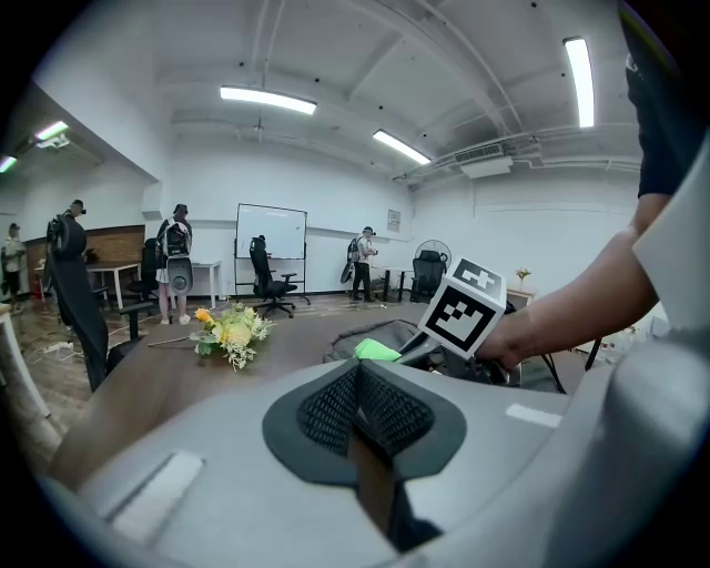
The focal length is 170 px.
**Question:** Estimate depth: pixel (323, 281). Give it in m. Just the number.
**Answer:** 3.5

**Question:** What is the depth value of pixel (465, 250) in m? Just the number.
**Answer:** 3.1

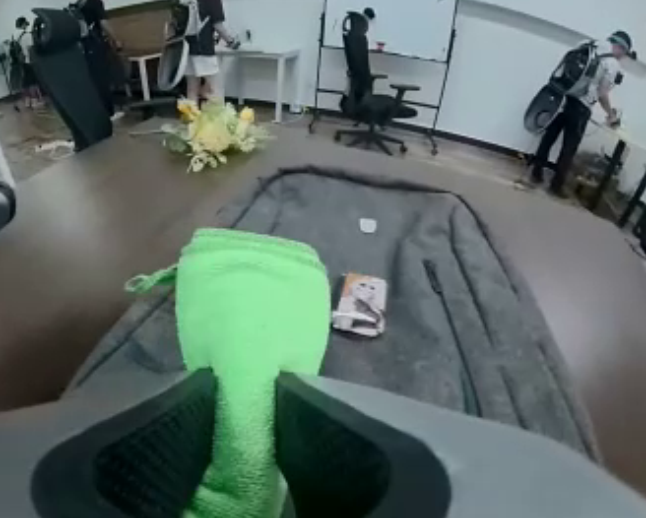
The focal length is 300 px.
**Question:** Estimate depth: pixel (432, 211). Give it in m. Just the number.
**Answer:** 0.4

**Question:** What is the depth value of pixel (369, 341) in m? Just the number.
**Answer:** 0.2

